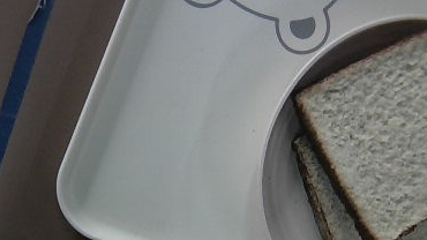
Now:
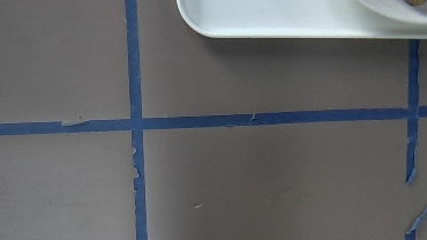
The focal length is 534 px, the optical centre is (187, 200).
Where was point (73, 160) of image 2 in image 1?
out of view
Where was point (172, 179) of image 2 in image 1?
out of view
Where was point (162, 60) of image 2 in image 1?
[12, 234]
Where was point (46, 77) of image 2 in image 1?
out of view
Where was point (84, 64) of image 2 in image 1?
out of view
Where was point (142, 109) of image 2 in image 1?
out of view
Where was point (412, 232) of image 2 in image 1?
out of view
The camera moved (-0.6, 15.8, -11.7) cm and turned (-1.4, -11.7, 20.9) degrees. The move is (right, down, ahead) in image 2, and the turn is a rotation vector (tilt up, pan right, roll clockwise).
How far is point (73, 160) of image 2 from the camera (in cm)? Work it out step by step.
Same point in image 1: out of view, so can't triangulate
Depth by eye ≈ 47.0 cm
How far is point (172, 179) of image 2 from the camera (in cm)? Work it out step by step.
Same point in image 1: out of view, so can't triangulate
Depth by eye ≈ 47.4 cm
